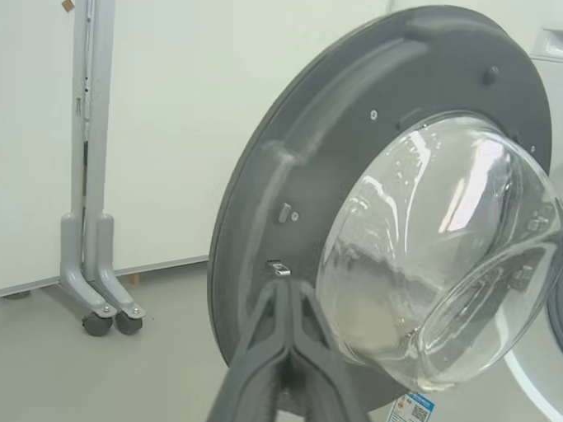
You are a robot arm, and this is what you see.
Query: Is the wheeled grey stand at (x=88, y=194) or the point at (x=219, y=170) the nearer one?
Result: The wheeled grey stand at (x=88, y=194)
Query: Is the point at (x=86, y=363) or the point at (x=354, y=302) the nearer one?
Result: The point at (x=354, y=302)
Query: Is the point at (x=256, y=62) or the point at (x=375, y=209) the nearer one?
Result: The point at (x=375, y=209)
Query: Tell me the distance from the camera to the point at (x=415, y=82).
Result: Around 0.345 meters
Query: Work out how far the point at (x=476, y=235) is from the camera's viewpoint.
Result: Around 0.361 meters
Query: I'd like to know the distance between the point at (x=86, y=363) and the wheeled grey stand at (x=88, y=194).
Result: Around 0.394 meters
